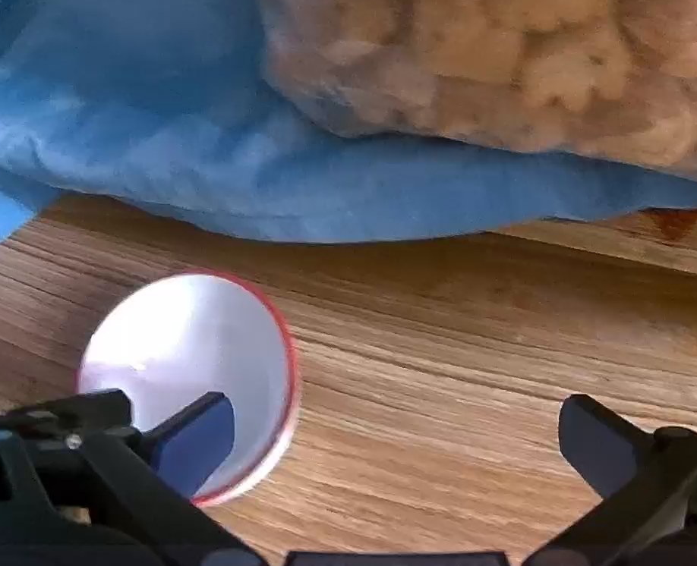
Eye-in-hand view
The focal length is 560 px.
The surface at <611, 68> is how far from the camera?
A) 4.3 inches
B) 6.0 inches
A
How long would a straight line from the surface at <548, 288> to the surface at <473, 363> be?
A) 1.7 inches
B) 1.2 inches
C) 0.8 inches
A
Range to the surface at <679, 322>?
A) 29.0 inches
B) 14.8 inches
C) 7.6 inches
C
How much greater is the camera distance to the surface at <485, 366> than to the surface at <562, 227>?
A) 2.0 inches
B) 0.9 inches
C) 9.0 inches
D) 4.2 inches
A
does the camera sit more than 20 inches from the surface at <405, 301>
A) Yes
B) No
B
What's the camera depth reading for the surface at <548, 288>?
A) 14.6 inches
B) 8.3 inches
B
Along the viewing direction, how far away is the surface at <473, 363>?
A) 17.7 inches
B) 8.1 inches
B
